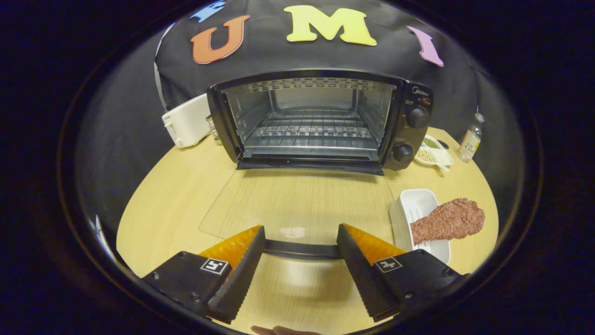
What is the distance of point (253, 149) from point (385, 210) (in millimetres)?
259

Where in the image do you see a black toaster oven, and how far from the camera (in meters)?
(320,118), 0.353 meters

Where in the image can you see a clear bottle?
[470, 139]

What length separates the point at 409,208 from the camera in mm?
176

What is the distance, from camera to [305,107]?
1.218ft

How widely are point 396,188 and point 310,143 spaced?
193mm

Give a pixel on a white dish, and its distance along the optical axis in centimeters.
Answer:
(416, 215), 17.0 centimeters

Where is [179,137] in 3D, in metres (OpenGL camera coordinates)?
(-0.401, 0.122, -0.353)

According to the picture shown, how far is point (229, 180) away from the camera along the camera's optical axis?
27.1 centimetres

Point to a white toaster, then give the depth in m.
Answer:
[186, 121], 0.331 m

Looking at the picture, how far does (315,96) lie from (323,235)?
14.05 inches

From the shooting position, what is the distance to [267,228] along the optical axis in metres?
0.192

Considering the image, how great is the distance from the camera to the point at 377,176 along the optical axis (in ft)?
0.827

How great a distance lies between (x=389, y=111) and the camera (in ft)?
0.554

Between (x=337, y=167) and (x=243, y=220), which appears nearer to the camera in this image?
(x=243, y=220)

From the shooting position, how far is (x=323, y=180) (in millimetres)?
257

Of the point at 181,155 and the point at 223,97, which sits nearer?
the point at 223,97

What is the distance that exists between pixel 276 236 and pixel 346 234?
10.3 cm

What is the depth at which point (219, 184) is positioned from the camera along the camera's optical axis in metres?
0.266

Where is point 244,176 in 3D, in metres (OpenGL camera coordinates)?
(-0.111, -0.014, -0.277)

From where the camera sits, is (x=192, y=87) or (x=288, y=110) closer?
(x=288, y=110)
